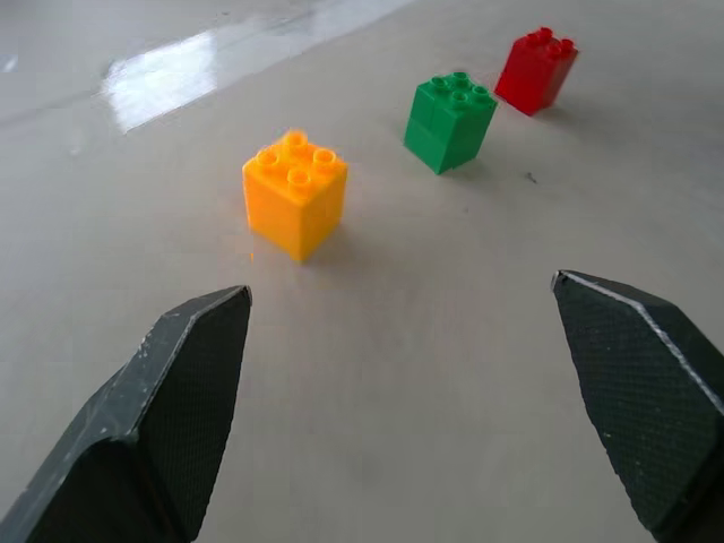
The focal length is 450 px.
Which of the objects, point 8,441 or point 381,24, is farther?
point 381,24

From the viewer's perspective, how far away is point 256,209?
0.641 feet

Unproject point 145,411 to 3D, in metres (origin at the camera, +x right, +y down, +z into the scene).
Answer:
(-0.029, 0.018, 0.059)

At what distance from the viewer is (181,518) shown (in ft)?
0.22

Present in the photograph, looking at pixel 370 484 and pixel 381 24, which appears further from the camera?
pixel 381 24

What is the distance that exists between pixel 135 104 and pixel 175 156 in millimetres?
56

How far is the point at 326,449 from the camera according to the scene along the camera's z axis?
0.15 metres

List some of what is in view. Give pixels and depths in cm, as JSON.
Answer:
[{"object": "yellow cube", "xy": [294, 192], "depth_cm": 17.6}]

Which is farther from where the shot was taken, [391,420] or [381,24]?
[381,24]

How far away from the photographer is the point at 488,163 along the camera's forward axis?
256 millimetres

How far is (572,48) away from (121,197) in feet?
0.89

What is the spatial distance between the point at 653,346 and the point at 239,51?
1.031 feet

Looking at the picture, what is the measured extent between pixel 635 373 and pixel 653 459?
0.01 m

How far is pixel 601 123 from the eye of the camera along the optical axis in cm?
29.2

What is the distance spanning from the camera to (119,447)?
0.186ft

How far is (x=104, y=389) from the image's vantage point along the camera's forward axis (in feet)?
0.21

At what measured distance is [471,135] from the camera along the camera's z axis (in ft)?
0.78

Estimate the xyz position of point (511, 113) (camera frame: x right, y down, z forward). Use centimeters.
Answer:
(9.8, -10.5, 28.9)
